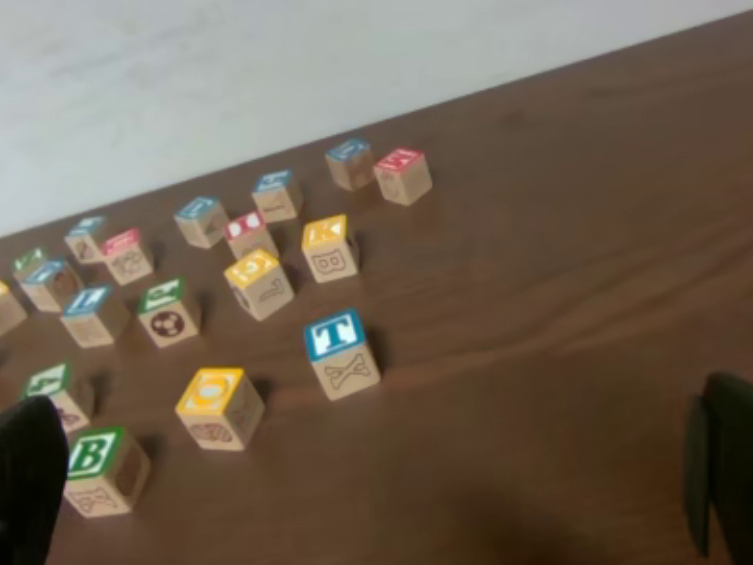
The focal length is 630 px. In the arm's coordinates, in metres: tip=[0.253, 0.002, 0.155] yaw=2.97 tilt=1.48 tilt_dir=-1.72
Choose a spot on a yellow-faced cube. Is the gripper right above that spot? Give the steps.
Yellow-faced cube: at (219, 410)
Going straight down, the gripper lands: below the image
Error right in the image ≈ -0.116 m
Error up in the image ≈ 0.154 m
Image right, in the arm's axes = (cos(yaw), sin(yaw)) = (cos(2.97), sin(2.97)) = (-0.985, 0.171)
Image up, in the arm's axes = (-sin(yaw), cos(yaw)) = (-0.171, -0.985)
Move = error right × image right + error up × image up = -0.116 × (-0.985, 0.171) + 0.154 × (-0.171, -0.985) = (0.088, -0.172) m
Target = tip + move = (0.253, 0.002) + (0.088, -0.172) = (0.341, -0.170) m
Length of the move = √(0.088² + (-0.172)²) = 0.193 m
Lined up (within 0.02 m)? 0.193 ≥ 0.02, so no
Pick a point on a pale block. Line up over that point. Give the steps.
Pale block: at (108, 460)
Going straight down, the gripper lands: below the image
Error right in the image ≈ -0.172 m
Error up in the image ≈ 0.139 m
Image right, in the arm's axes = (cos(yaw), sin(yaw)) = (cos(2.97), sin(2.97)) = (-0.985, 0.171)
Image up, in the arm's axes = (-sin(yaw), cos(yaw)) = (-0.171, -0.985)
Move = error right × image right + error up × image up = -0.172 × (-0.985, 0.171) + 0.139 × (-0.171, -0.985) = (0.146, -0.166) m
Target = tip + move = (0.253, 0.002) + (0.146, -0.166) = (0.399, -0.164) m
Length of the move = √(0.146² + (-0.166)²) = 0.221 m
Lined up already (within 0.02 m)? 0.221 ≥ 0.02, so no
